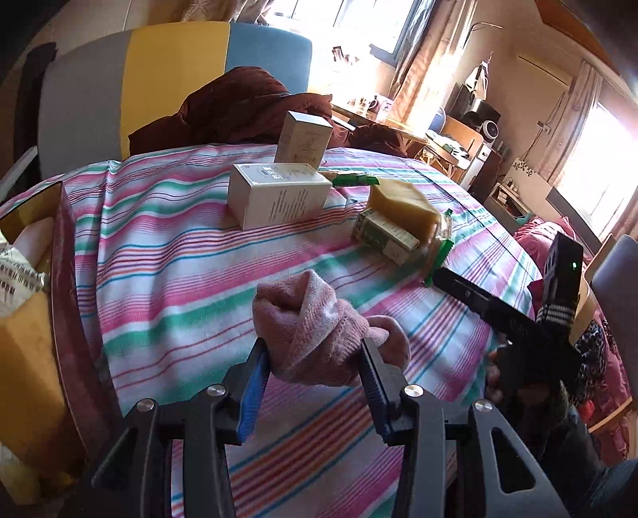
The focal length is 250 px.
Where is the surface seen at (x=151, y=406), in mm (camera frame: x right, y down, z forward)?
(-55, 43, 61)

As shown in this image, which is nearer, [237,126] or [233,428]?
[233,428]

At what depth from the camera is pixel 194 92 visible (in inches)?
13.37

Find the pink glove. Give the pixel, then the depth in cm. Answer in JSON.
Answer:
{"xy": [314, 326], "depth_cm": 9.8}

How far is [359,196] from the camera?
354 mm

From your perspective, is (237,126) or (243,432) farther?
(237,126)

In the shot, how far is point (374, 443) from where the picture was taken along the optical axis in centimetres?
12.7

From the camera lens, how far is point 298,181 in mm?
227

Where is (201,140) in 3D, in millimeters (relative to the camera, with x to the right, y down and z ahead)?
(-207, -255, 366)

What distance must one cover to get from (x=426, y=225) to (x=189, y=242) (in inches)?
10.21

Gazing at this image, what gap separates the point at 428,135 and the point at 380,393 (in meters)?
1.932

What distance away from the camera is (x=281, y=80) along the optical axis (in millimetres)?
734

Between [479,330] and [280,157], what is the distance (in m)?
0.327

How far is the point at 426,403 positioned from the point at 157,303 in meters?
0.169

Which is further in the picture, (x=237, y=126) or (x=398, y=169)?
(x=398, y=169)

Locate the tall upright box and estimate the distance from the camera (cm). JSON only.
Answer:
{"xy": [304, 137], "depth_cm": 26.7}

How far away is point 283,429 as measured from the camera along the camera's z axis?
0.122m

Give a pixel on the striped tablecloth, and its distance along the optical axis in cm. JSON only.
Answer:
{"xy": [167, 279], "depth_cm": 16.1}

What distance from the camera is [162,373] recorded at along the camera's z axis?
0.119 meters

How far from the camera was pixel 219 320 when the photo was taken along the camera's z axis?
158 millimetres
